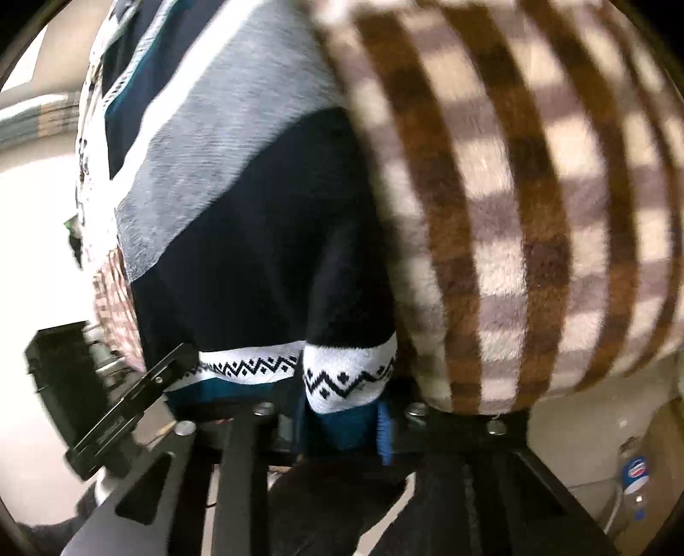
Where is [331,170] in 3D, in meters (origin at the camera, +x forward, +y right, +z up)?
(0.078, -0.003, 0.039)

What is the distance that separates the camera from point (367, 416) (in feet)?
0.297

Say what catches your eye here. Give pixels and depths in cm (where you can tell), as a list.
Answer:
- blanket (535, 214): 5.8 cm
- plastic bottle (635, 471)

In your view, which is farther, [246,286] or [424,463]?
[246,286]

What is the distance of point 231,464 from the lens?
58 millimetres

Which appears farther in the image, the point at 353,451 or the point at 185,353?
the point at 185,353

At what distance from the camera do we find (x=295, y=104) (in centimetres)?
7.5

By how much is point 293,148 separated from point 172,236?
0.313 feet

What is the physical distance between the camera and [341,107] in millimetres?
73

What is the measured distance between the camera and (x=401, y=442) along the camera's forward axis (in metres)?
0.070

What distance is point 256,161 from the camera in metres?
0.088

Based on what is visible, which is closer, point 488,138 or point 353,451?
point 488,138

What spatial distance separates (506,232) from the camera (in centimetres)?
6.4

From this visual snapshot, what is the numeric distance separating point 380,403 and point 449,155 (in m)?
0.084

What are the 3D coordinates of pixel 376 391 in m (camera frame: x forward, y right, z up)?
(0.087, 0.012, -0.034)

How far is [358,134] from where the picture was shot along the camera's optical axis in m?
0.075

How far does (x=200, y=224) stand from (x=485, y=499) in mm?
158

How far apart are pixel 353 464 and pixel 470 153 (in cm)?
11.9
